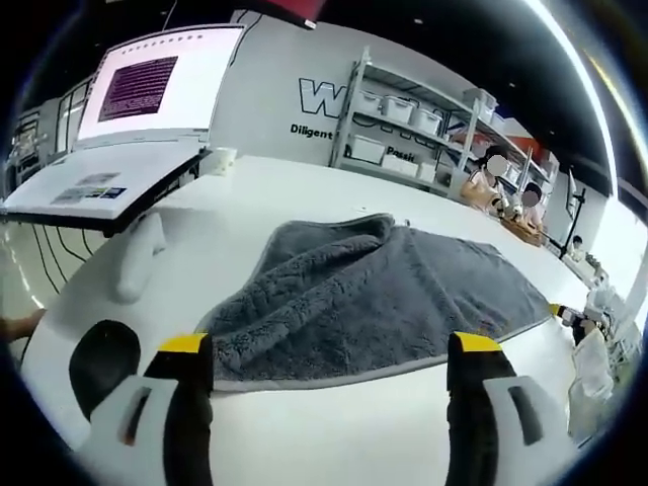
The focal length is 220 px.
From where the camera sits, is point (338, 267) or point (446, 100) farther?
point (446, 100)

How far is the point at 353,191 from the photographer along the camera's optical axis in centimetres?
69.8

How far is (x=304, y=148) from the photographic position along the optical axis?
2.54 m

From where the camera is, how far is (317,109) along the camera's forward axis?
2308mm

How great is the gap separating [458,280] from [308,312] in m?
0.28

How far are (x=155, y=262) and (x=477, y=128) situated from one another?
3687mm

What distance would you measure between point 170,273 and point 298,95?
2.71 meters

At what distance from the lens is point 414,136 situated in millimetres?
2573

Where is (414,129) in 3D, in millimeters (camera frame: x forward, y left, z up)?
(1928, -921, 1209)

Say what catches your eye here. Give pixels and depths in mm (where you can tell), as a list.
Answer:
- white table [293, 186]: 598 mm
- lit monitor [153, 87]

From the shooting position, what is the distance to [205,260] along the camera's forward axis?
0.786 ft

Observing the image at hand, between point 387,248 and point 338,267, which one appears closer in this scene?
point 338,267

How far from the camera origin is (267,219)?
381 millimetres

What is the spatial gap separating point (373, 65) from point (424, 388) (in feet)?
7.94

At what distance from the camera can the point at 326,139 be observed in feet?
8.23

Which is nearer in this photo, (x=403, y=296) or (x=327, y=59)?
(x=403, y=296)

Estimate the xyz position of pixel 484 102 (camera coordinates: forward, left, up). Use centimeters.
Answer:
(180.6, -207.5, 185.5)

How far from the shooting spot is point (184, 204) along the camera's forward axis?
36.2 centimetres
